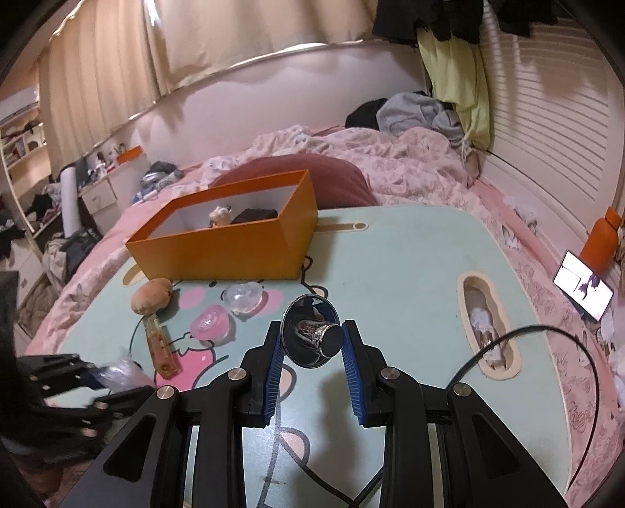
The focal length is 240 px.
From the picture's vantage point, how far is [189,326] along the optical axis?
0.207 metres

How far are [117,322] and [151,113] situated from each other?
157.9cm

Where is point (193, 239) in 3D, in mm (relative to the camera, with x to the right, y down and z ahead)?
(-115, -26, 214)

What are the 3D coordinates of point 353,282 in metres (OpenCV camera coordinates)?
(0.037, 0.015, 0.212)

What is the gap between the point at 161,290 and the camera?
0.222m

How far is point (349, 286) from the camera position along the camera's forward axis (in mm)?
210

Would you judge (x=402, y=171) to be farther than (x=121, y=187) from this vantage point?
No

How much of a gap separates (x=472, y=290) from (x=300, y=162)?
30.4 cm

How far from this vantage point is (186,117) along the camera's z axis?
1.121 metres

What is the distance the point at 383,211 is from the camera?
0.990ft

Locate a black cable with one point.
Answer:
(544, 328)

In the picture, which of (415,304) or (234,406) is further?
(415,304)

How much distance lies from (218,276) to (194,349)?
0.089m

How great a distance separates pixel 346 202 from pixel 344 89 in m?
1.088

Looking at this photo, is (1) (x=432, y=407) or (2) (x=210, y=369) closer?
(1) (x=432, y=407)

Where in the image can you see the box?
(219,250)

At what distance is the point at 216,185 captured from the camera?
0.382m

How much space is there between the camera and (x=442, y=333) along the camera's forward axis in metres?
0.151

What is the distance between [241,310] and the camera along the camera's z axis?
0.668 feet
